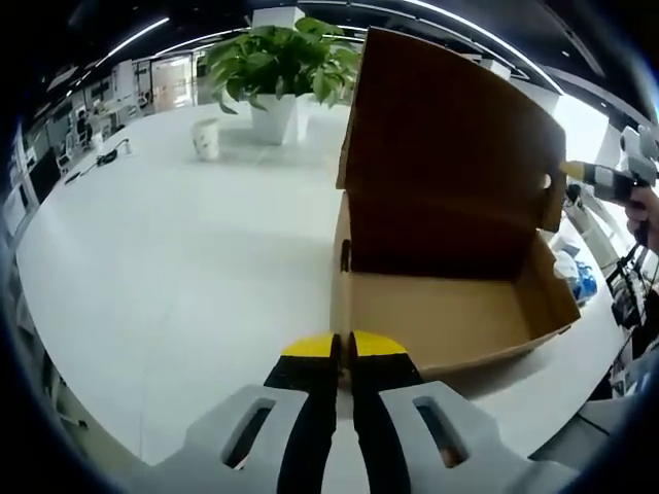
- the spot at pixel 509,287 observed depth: 24.6 cm
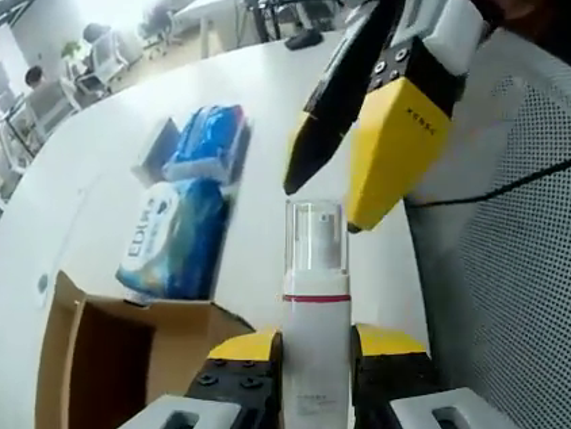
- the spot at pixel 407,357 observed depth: 7.9 cm
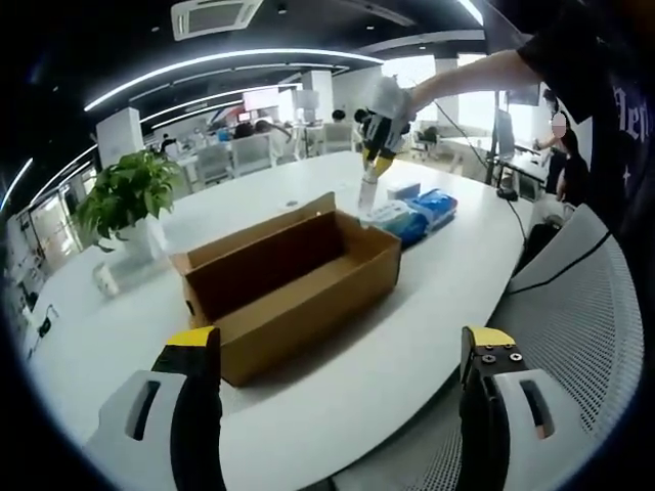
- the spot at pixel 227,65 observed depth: 344.0 cm
